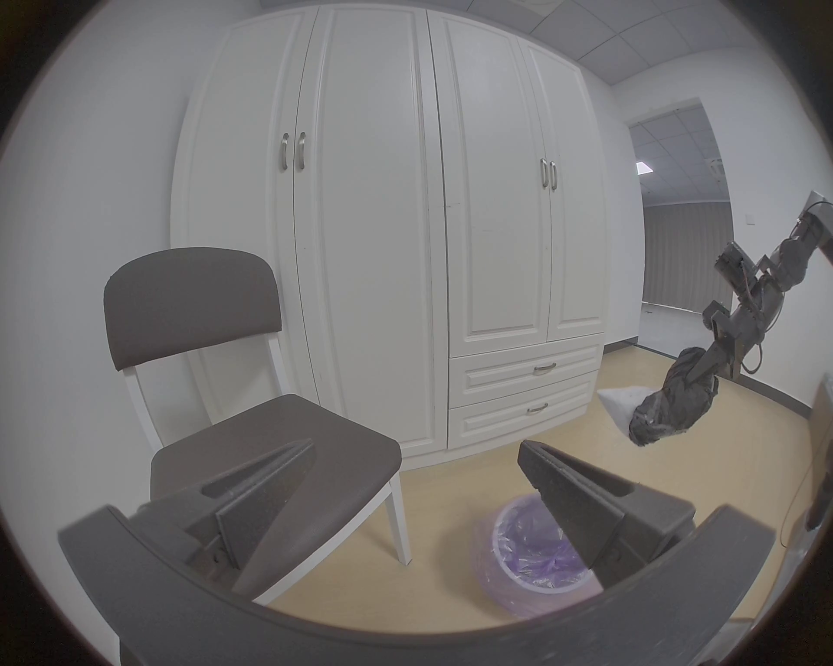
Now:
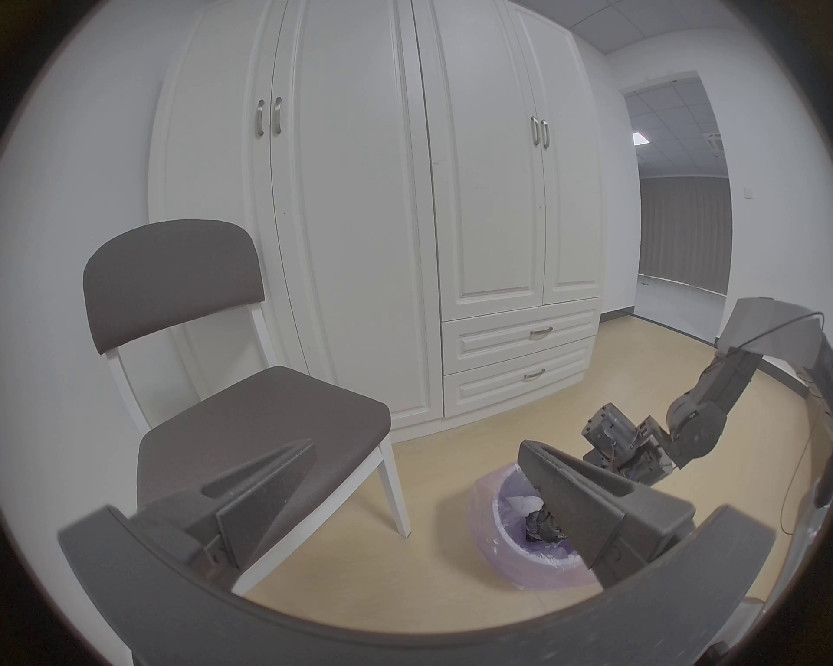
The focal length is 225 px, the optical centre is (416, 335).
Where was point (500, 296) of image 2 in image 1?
[506, 334]
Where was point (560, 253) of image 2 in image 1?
[565, 292]
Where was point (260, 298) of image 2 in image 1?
[278, 328]
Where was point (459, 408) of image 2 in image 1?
[462, 440]
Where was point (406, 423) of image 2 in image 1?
[410, 454]
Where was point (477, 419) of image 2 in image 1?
[479, 451]
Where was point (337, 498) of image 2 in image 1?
[349, 527]
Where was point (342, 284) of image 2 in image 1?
[356, 319]
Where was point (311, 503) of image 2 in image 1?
[329, 532]
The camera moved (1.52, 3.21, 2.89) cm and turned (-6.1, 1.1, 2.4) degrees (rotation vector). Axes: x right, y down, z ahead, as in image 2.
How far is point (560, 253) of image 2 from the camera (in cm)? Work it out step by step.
In image 1: (565, 292)
Lens distortion: too large to triangulate
Estimated depth: about 69.3 cm
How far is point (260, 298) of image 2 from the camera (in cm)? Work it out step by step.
In image 1: (278, 328)
Lens distortion: too large to triangulate
Estimated depth: about 46.0 cm
